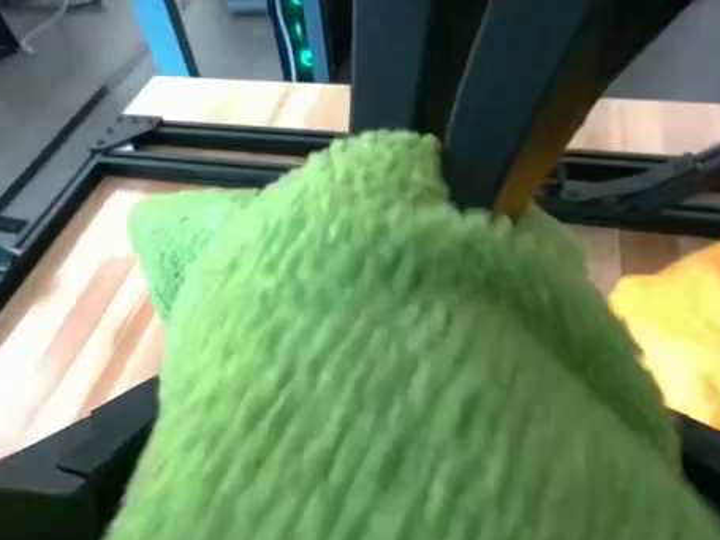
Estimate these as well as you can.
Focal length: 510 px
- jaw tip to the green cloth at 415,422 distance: 6.1 cm.
